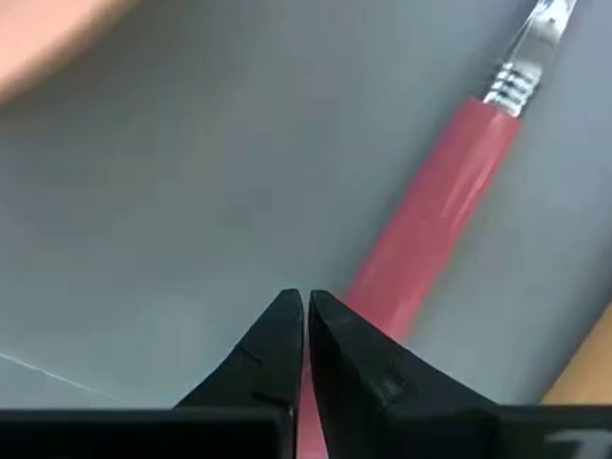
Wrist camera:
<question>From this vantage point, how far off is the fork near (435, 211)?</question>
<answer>12.0 cm</answer>
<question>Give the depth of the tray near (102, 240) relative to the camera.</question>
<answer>12.7 cm</answer>
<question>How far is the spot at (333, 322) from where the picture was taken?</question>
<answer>8.8 cm</answer>
